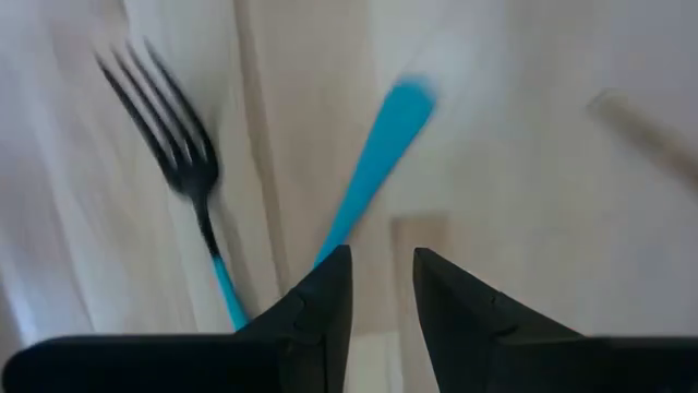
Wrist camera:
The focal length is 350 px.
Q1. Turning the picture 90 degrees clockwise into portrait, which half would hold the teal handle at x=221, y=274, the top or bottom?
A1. top

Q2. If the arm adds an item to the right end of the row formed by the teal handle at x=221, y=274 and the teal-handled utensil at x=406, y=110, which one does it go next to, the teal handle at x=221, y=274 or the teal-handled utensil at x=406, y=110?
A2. the teal-handled utensil

